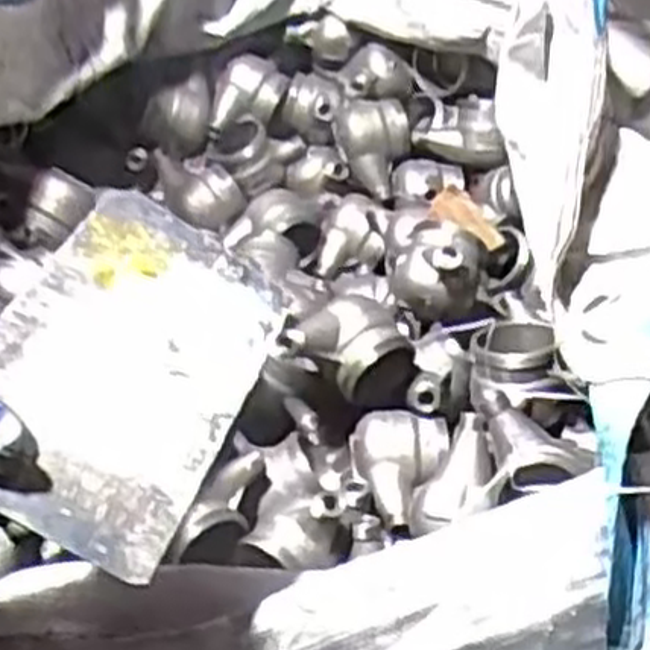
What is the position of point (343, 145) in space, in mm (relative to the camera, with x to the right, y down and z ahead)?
(24, -211, 1323)

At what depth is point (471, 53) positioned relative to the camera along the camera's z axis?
3.982 ft

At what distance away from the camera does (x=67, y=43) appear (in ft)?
4.041

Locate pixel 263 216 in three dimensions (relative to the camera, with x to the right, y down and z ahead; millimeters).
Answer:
(-70, -125, 1302)

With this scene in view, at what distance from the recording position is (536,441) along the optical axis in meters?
0.813

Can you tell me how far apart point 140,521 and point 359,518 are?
39.5 centimetres

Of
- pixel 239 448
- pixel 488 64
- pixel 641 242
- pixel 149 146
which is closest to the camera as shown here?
pixel 641 242

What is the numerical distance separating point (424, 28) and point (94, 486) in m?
0.858

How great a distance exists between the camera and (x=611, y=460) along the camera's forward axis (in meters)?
0.617

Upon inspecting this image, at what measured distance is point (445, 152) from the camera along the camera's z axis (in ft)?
4.129

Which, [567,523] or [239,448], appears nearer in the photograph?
[567,523]

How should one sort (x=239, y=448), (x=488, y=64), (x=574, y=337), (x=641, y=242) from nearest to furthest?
(x=574, y=337) → (x=641, y=242) → (x=239, y=448) → (x=488, y=64)

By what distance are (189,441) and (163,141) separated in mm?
860

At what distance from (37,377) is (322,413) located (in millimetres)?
508

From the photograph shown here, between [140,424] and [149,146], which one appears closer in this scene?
[140,424]

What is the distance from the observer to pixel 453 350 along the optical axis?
97.9 centimetres

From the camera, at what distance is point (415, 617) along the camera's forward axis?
581 millimetres

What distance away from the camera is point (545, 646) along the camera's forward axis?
0.610 metres

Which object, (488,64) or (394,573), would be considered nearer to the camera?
(394,573)

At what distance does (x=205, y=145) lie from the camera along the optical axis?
1.318 metres

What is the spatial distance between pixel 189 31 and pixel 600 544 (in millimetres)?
881

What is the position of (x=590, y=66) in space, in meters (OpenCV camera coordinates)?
(0.237, -0.231, 0.985)

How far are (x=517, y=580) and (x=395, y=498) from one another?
0.324 meters
